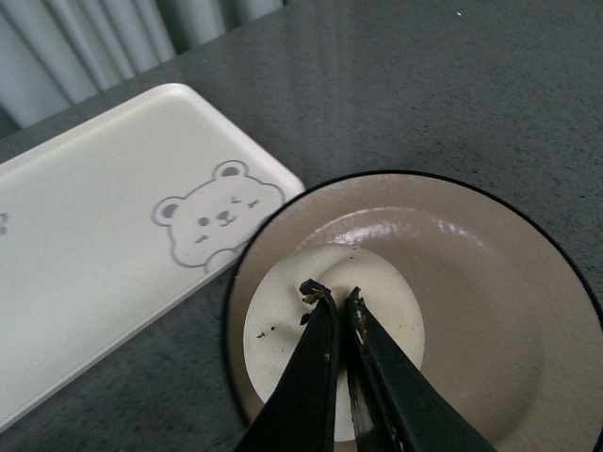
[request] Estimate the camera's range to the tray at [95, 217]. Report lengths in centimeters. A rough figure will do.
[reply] Around 36 cm
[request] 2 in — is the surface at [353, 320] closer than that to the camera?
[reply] No
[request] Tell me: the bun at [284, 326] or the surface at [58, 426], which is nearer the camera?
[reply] The bun at [284, 326]
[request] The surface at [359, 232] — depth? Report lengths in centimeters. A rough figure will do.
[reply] Around 28 cm
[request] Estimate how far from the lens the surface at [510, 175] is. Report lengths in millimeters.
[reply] Around 334 mm
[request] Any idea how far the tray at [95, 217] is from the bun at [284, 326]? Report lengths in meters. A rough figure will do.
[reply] Around 0.32 m
